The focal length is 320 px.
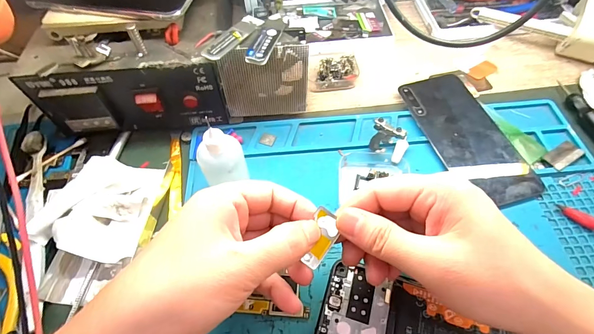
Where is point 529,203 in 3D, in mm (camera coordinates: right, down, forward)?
(204, 32, 277)

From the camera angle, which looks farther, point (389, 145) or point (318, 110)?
point (318, 110)

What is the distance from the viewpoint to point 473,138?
1.013 ft

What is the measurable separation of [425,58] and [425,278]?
309mm

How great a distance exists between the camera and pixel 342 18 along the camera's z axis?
42.8 cm

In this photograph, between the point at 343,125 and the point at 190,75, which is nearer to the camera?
the point at 190,75

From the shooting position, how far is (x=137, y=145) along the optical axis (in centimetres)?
33.1

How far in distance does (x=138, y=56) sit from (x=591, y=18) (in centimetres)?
46.5

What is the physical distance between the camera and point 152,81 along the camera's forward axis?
27.3 cm

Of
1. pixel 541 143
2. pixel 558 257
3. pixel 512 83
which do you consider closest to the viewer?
pixel 558 257

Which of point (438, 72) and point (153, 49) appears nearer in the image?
point (153, 49)

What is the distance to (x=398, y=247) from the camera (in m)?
0.17

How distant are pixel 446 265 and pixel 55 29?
0.33 meters

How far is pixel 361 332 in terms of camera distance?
223 mm

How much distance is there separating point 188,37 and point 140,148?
12.6cm

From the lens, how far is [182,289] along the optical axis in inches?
5.69

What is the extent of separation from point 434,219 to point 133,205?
0.24m

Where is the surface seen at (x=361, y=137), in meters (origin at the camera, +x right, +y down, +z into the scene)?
(0.064, -0.030, 0.318)

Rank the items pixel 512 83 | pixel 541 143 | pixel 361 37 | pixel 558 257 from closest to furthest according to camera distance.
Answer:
pixel 558 257 < pixel 541 143 < pixel 512 83 < pixel 361 37

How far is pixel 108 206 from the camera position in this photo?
27.1 cm

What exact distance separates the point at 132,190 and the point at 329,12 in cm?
33.9

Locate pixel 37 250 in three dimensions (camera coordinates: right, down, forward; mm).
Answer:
(-207, 67, 254)

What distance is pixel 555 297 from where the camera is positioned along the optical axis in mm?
148
